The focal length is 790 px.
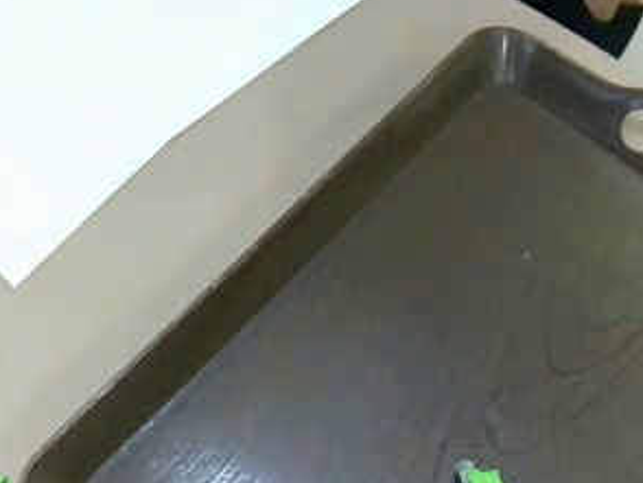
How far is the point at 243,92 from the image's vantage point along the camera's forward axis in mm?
482

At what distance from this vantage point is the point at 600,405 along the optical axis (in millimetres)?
374

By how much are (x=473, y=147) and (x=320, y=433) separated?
186 millimetres

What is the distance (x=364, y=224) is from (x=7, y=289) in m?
0.205

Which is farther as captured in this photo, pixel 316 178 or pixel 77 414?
pixel 316 178

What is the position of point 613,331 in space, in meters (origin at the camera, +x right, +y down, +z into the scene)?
(0.153, 0.046, 0.392)

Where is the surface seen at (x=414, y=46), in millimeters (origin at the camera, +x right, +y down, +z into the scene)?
(61, -123, 492)

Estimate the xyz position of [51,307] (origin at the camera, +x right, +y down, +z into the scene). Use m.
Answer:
(-0.150, 0.037, 0.420)

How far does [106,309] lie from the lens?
1.371ft

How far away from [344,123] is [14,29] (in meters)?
0.254

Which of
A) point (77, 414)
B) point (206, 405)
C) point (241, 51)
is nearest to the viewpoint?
point (77, 414)

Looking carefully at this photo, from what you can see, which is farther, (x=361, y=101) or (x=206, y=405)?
(x=361, y=101)

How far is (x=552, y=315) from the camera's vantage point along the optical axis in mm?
397

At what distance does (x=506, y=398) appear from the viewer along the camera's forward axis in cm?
37.8

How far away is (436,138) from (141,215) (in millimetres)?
176

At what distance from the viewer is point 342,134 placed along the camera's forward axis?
463mm

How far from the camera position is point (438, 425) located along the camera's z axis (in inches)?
14.73

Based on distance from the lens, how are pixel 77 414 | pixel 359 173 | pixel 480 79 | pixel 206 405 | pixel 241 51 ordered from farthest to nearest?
pixel 241 51 > pixel 480 79 > pixel 359 173 > pixel 206 405 > pixel 77 414

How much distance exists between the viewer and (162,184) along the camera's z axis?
454mm

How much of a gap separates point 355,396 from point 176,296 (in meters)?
0.112

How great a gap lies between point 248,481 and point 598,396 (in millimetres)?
178

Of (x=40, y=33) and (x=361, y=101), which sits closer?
(x=361, y=101)

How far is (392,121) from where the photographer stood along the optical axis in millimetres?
430
